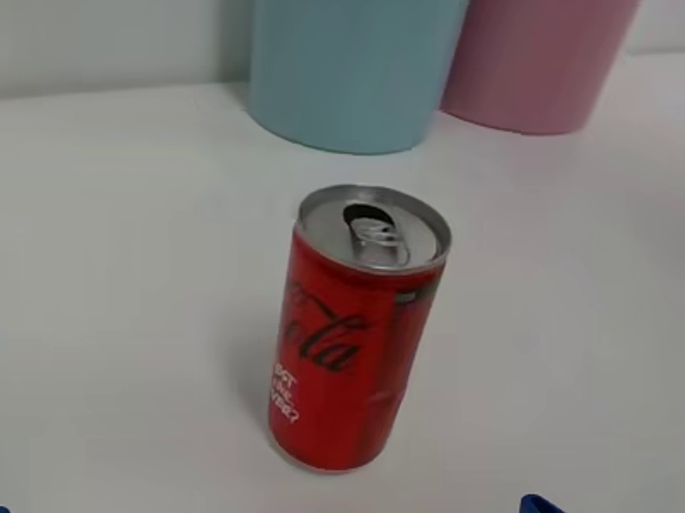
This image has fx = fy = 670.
Query: In the real world, how wide is the can in inches? Roughly is fine. Leave out the unit.
Result: 2
Query: What is the longest dimension of the can in inches? Roughly is fine. Leave out the unit.
Result: 4
Query: What's the camera depth reading for the can in inches? Roughly is fine. Leave out the unit.
Result: 9
